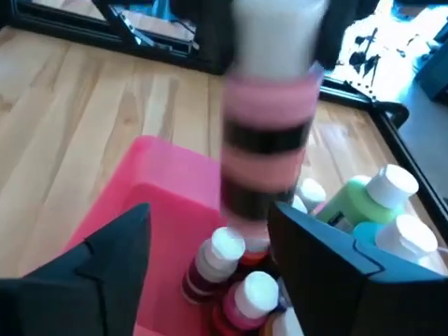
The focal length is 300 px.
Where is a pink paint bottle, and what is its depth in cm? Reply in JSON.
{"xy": [273, 82], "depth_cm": 8.8}
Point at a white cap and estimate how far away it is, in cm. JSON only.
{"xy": [391, 186], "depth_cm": 22.1}
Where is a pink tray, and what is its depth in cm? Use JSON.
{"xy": [165, 176], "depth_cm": 36.7}
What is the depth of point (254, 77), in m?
0.089
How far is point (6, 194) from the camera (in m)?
0.321
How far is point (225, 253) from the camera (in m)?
0.222
